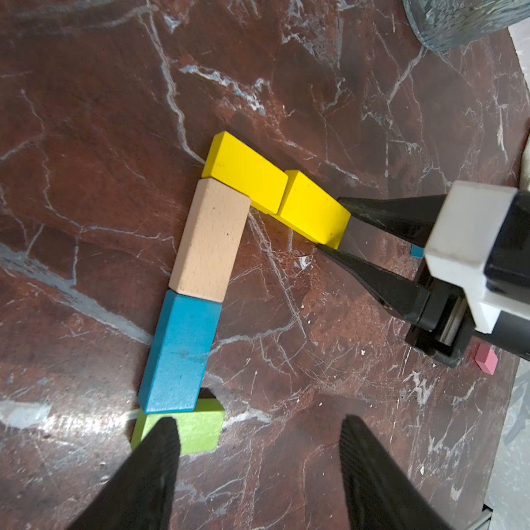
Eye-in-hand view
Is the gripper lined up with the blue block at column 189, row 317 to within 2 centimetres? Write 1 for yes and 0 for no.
0
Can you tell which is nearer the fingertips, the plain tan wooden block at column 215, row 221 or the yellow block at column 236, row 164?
The plain tan wooden block
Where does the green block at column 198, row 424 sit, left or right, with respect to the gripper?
Left
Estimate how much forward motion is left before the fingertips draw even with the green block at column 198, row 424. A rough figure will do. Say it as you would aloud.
Five centimetres
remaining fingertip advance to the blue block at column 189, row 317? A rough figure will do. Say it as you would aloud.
Seven centimetres
